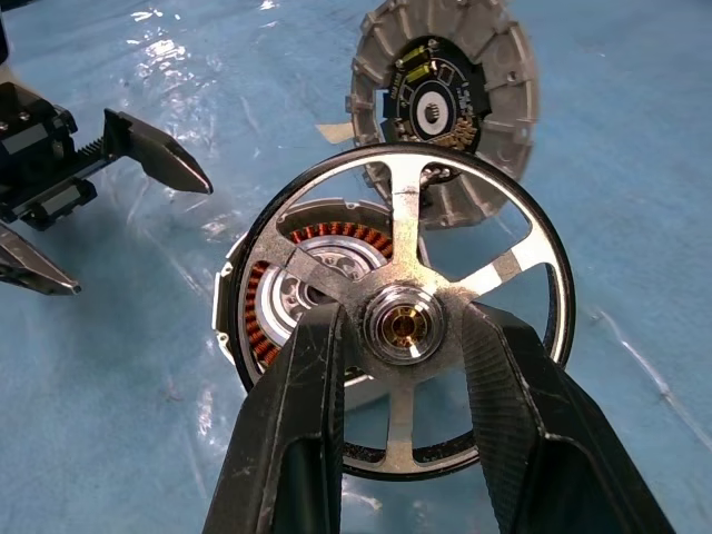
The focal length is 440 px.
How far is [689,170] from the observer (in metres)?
0.232

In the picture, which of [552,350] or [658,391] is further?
[658,391]

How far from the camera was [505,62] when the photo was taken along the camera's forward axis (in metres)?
0.133

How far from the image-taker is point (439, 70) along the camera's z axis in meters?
0.158

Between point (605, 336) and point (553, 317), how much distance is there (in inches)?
4.01

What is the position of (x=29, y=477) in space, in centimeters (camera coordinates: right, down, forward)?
(-14.4, 9.4, 19.4)

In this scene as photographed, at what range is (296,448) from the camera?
2.37 inches

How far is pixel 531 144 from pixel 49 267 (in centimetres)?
18.6

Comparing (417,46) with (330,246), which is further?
(330,246)

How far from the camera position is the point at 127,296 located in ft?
0.799

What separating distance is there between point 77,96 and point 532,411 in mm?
444

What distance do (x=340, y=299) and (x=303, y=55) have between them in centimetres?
31.2

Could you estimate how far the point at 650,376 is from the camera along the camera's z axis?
17.3 cm

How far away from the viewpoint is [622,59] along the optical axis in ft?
0.976

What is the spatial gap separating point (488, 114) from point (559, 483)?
121mm

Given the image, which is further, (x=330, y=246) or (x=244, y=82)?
(x=244, y=82)

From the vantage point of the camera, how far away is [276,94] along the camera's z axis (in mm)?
331

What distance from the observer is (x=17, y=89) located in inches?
8.09

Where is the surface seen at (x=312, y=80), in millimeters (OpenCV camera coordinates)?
(-30, -142, 334)

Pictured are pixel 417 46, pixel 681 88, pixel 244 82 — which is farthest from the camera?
pixel 244 82

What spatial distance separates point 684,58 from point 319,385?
1.154ft

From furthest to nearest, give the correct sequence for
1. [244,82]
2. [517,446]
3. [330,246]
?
[244,82] > [330,246] > [517,446]

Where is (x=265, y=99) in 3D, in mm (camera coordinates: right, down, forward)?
(-65, -126, 329)
